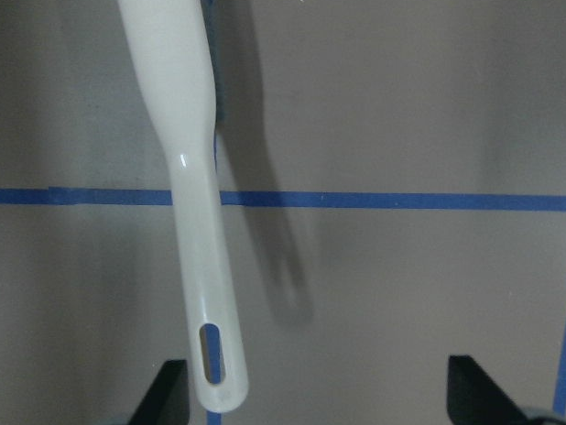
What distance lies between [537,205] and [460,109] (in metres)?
0.08

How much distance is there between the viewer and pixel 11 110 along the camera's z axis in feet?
0.85

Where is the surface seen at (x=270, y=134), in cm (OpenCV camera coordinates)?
(-0.8, -4.8, 26.1)

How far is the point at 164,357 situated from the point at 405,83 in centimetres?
23.7

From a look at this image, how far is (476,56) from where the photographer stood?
0.25 m

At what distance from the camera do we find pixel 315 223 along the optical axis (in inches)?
10.70

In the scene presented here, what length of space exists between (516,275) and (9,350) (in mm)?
344

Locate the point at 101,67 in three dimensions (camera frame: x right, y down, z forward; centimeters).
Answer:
(-10.8, -8.7, 25.4)

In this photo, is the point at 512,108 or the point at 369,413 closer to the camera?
the point at 512,108

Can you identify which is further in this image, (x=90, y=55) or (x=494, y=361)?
(x=494, y=361)

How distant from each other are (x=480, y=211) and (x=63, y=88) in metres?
0.27

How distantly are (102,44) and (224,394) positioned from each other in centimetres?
20.8

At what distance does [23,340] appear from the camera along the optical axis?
0.944 ft

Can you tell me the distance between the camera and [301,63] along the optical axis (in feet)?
0.83

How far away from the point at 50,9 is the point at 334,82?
0.17m

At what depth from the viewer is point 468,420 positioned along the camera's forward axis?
5.06 inches

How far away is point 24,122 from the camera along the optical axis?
0.26m

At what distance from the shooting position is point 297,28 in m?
0.25

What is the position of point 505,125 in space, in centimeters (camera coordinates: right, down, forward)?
(13.6, -5.4, 26.0)

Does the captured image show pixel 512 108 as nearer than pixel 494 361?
Yes

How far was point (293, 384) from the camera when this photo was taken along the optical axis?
0.29m
